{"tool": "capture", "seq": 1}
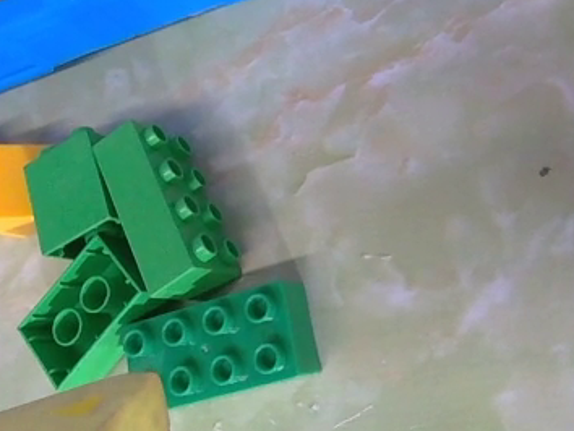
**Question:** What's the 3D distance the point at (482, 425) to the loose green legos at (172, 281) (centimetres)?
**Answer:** 10.9 centimeters

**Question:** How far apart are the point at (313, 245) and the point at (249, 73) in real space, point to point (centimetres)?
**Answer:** 7.7 centimeters

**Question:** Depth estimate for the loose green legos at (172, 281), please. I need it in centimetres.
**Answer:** 21.7 centimeters

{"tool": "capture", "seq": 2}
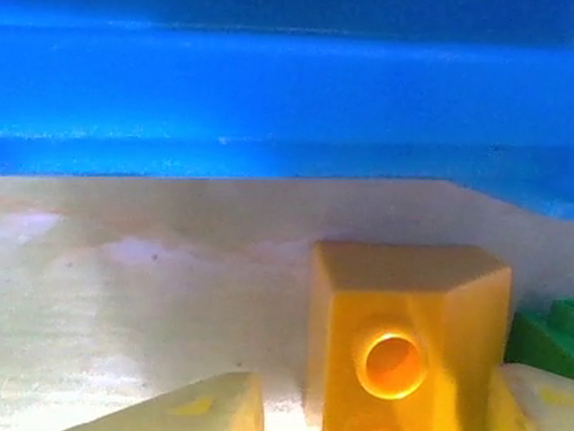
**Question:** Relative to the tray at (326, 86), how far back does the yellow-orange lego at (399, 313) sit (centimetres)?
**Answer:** 3.5 centimeters

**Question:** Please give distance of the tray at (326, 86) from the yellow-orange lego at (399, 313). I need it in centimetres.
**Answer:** 4.4 centimeters

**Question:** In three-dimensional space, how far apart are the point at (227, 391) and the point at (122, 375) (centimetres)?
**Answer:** 3.6 centimeters

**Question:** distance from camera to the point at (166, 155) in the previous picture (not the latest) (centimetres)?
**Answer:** 24.1 centimeters

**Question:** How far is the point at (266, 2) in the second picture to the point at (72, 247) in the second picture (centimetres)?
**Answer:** 5.2 centimeters

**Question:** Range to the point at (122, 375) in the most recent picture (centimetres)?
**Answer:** 11.6 centimeters

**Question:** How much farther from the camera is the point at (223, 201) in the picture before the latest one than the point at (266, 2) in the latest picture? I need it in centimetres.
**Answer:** 15.0 centimeters

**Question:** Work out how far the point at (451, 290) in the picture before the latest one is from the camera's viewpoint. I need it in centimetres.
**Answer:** 20.7 centimeters

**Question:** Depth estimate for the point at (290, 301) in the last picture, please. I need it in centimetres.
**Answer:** 11.4 centimeters

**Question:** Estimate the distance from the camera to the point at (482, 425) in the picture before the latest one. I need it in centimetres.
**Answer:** 19.7 centimeters

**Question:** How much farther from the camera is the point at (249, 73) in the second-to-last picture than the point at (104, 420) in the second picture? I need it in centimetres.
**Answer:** 17.5 centimeters

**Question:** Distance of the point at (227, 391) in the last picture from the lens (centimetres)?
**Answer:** 8.6 centimeters

